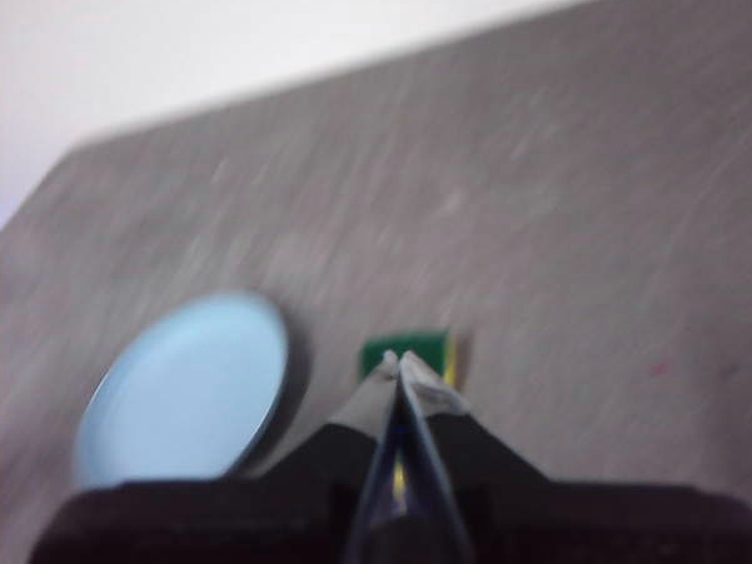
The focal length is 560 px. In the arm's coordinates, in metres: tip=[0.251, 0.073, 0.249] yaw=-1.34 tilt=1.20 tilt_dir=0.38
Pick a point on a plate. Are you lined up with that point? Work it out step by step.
Plate: at (184, 390)
Where the gripper would land if lowered straight down: below the picture
Gap right in the picture: about -0.283 m
Gap up in the picture: about 0.199 m
Picture right, in the arm's axes = (cos(yaw), sin(yaw)) = (cos(-1.34), sin(-1.34)) = (0.229, -0.973)
Picture up, in the arm's axes = (-sin(yaw), cos(yaw)) = (0.973, 0.229)
Move = gap right * picture right + gap up * picture up = -0.283 * (0.229, -0.973) + 0.199 * (0.973, 0.229) = (0.129, 0.321) m
Goal = tip + move = (0.251, 0.073) + (0.129, 0.321) = (0.380, 0.394) m
Length of the move = sqrt(0.129^2 + 0.321^2) = 0.346 m
Lined up (within 0.02 m)? 0.346 >= 0.02, so no
